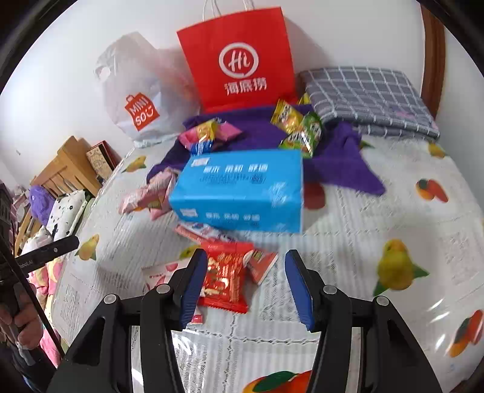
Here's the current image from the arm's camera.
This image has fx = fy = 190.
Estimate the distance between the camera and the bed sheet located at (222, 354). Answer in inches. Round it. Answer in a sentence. The camera sees the bed sheet at a depth of 5 inches.
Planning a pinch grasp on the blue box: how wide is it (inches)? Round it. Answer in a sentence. Measured across, the blue box comes to 4 inches.
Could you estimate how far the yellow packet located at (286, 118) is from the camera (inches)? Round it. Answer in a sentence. The camera is separated from the yellow packet located at (286, 118) by 12 inches.
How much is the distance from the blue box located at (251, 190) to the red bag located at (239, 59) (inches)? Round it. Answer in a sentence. A string stretched from the blue box located at (251, 190) to the red bag located at (239, 59) would measure 12 inches.
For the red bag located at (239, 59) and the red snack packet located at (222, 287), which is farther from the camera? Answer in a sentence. Between the red snack packet located at (222, 287) and the red bag located at (239, 59), the one that lies farther from the camera is the red bag.
